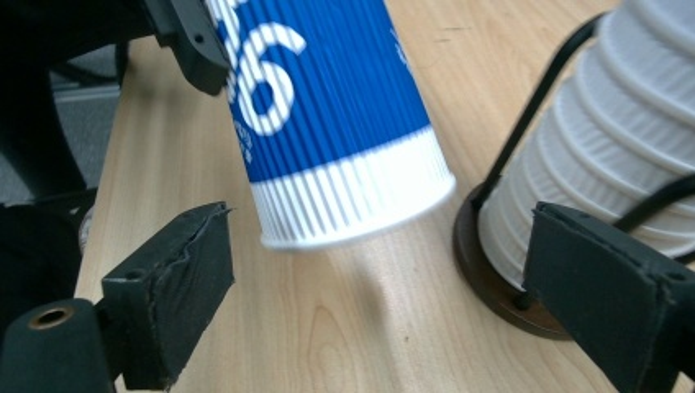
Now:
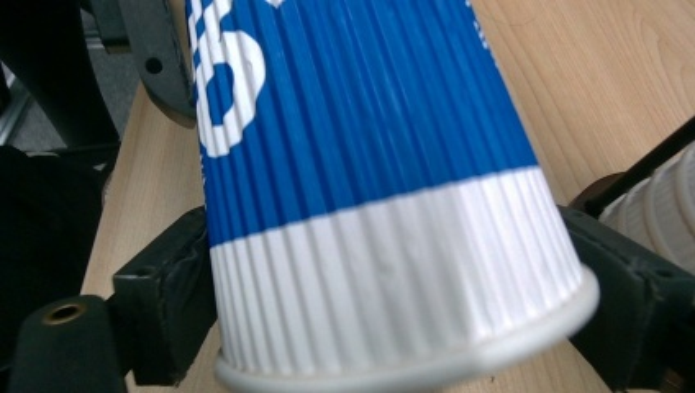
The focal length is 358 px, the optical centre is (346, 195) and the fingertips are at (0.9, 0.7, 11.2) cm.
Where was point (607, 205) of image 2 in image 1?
[485, 199]
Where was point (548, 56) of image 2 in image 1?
[447, 91]
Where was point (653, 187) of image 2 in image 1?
[513, 169]
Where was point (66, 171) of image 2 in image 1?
[43, 216]
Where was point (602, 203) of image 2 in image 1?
[482, 198]
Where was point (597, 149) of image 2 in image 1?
[484, 160]
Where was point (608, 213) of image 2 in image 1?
[486, 207]
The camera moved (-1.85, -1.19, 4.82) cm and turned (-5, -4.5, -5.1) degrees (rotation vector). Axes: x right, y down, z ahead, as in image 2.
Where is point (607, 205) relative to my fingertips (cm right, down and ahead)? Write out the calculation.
Same point in image 1: (485, 199)
Lens distortion: small
Without the rotation = (485, 199) rotated by (5, 4.5, 5.1) degrees = (519, 181)
Shift in x = 519 - 607 = -88 px
Pixels from centre = 519 - 346 = 173 px
Depth = (focal length * move right - pixels from centre * move ahead) / shift = (358 * (-1.85) - 173 * 4.82) / (-88) = (-662.3 - 833.86) / (-88) = -1496.16 / (-88) = 17.0 cm
Right of the camera = (x - centre x) * depth / focal length = (607 - 346) * 17.0 / 358 = 12.4 cm
Down from the camera = (y - centre y) * depth / focal length = (205 - 195) * 17.0 / 358 = 0.5 cm
From the fingertips = (right, down, depth) - fingertips = (12.4, 0.5, 17.0) - (0.9, 0.7, 11.2) = (11.5, -0.2, 5.8) cm
Between the fingers? no
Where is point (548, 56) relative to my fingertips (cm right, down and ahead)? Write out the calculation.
Same point in image 1: (447, 91)
Lens distortion: small
Without the rotation = (447, 91) rotated by (5, 4.5, 5.1) degrees = (492, 64)
Shift in x = 492 - 548 = -56 px
Pixels from centre = 492 - 346 = 146 px
Depth = (focal length * move right - pixels from centre * move ahead) / shift = (358 * (-1.85) - 146 * 4.82) / (-56) = (-662.3 - 703.72) / (-56) = -1366.02 / (-56) = 24.4 cm
Right of the camera ≈ 13.9 cm
Down from the camera ≈ -9.7 cm
From the fingertips = (right, down, depth) - fingertips = (13.9, -9.7, 24.4) - (0.9, 0.7, 11.2) = (13.0, -10.4, 13.2) cm
Between the fingers? no
